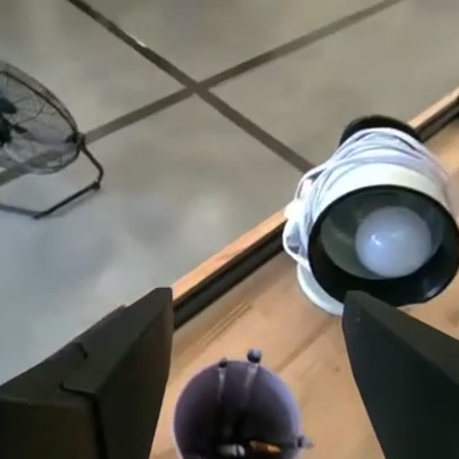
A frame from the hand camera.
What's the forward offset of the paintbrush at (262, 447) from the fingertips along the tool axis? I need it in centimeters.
9.6 cm.
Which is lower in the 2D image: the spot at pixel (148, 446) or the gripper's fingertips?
The spot at pixel (148, 446).
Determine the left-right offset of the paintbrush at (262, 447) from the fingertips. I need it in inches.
Right: 0.5 in.
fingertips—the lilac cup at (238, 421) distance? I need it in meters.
0.178 m.
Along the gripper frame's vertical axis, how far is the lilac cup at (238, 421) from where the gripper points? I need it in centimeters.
Down: 13.7 cm.
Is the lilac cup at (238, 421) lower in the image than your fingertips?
Yes.
